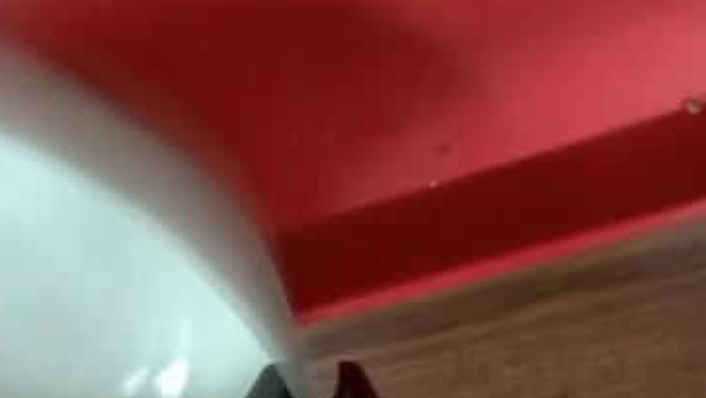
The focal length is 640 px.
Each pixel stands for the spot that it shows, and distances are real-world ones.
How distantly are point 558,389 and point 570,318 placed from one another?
23 mm

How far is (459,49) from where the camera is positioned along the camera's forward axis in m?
0.118

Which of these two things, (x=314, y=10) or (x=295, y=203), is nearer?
(x=314, y=10)

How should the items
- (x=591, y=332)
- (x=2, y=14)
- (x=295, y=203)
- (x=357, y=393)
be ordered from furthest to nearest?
(x=591, y=332) → (x=295, y=203) → (x=2, y=14) → (x=357, y=393)

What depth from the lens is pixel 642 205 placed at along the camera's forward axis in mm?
122

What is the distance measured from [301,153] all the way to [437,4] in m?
0.039

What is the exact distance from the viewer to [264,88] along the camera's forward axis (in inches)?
4.73

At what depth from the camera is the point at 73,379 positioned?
14.1 centimetres

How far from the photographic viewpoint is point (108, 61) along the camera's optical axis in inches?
4.56

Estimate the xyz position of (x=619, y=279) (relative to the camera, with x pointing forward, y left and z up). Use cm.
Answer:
(15.1, -6.1, -1.9)

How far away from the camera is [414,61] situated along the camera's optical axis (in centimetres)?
11.9

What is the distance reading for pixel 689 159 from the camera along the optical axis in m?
0.123

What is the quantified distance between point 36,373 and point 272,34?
0.093 meters

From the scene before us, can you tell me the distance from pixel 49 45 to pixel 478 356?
0.121 m

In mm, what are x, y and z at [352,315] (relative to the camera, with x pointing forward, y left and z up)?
(154, 1, -28)

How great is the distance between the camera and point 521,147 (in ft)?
0.422

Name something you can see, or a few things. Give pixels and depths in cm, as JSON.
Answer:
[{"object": "table", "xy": [667, 346], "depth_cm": 16.2}]

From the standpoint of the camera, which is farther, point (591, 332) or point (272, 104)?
point (591, 332)
